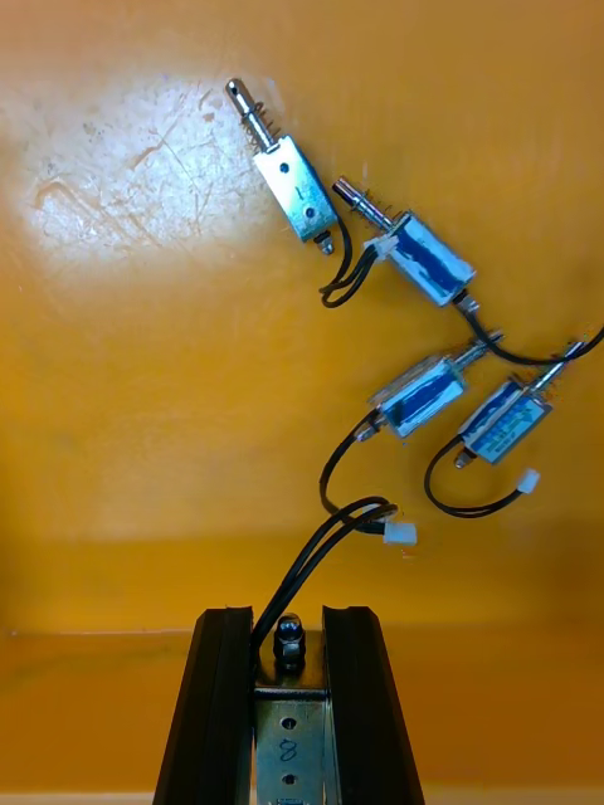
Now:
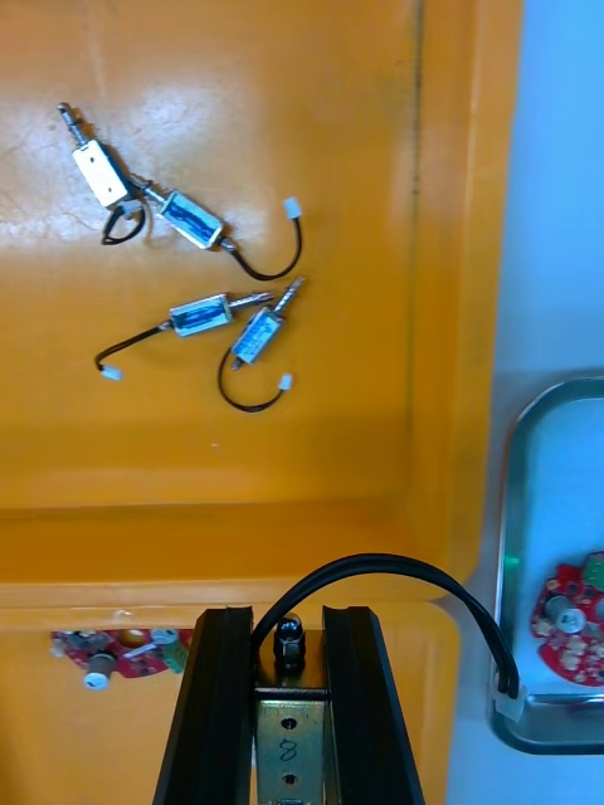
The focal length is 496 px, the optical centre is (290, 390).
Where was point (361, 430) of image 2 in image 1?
out of view
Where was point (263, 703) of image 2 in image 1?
moved
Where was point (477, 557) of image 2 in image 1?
out of view
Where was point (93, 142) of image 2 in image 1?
[287, 140]
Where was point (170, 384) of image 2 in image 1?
[354, 480]
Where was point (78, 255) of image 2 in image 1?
[236, 307]
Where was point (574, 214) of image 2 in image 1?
out of view
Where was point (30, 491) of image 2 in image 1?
[149, 613]
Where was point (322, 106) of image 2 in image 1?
out of view
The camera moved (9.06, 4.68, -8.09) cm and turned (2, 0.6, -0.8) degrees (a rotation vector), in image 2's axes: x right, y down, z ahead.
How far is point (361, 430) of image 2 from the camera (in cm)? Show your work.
Match in image 1: out of view, so can't triangulate
Estimated depth ~ 28.4 cm
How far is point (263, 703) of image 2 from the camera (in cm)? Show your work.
Match in image 1: it moved, so can't triangulate
Estimated depth ~ 8.8 cm
